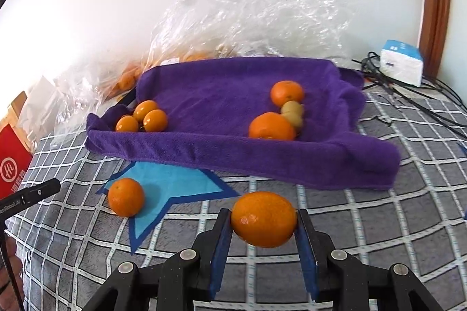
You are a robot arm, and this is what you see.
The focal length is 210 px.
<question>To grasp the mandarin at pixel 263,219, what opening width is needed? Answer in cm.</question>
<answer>I'd estimate 3.5cm.</answer>
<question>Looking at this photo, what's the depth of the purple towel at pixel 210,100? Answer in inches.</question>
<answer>The depth is 11.4in.</answer>
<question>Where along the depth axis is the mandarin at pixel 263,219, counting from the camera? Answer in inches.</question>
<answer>Approximately 4.0in.</answer>
